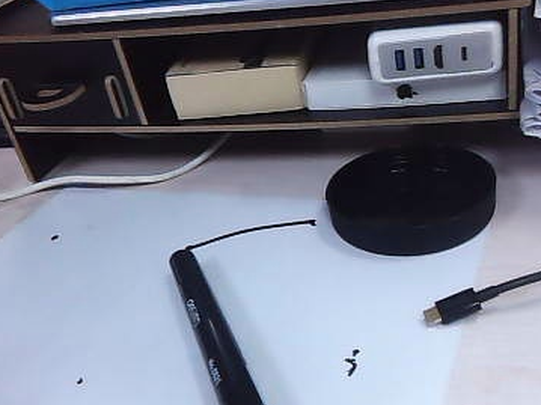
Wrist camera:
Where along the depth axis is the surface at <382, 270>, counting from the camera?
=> 0.361 meters
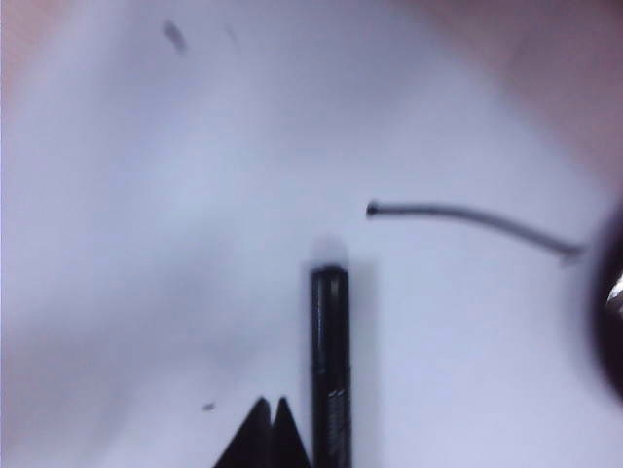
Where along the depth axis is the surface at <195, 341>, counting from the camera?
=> 0.192 meters
